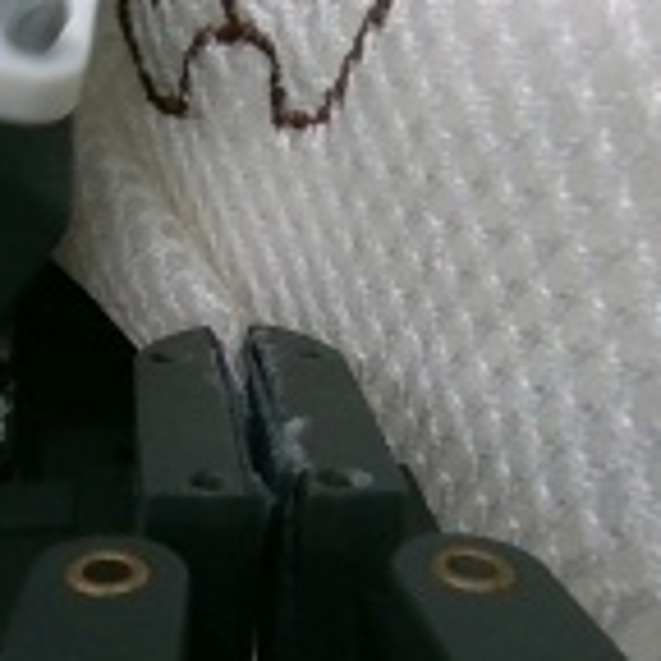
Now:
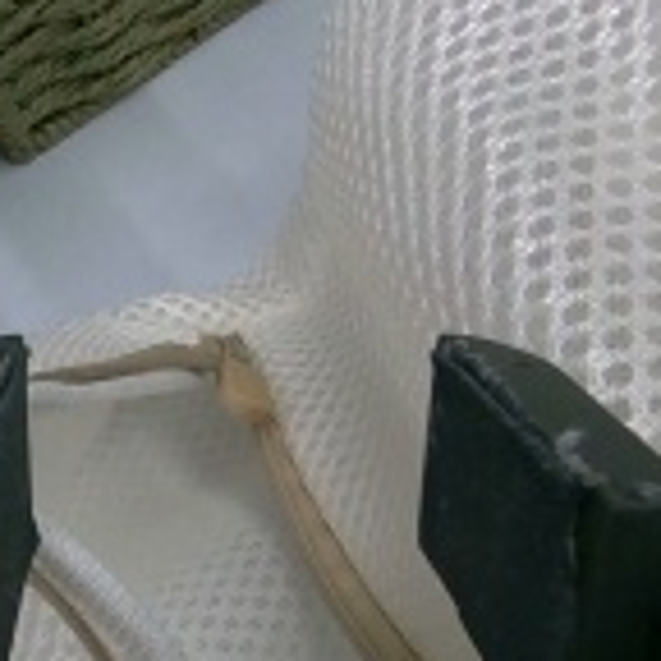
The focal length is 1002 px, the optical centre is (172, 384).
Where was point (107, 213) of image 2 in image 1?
out of view
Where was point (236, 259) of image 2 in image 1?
out of view
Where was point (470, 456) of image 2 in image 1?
on the gripper
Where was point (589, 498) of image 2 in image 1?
on the gripper
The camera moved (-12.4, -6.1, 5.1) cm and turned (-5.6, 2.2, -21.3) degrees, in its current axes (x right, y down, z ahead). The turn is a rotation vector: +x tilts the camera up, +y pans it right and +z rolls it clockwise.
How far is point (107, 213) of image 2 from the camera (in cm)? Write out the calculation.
Match in image 1: out of view, so can't triangulate
Depth by eye ≈ 26.1 cm
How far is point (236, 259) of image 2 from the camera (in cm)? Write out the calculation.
Match in image 1: out of view, so can't triangulate
Depth by eye ≈ 24.5 cm
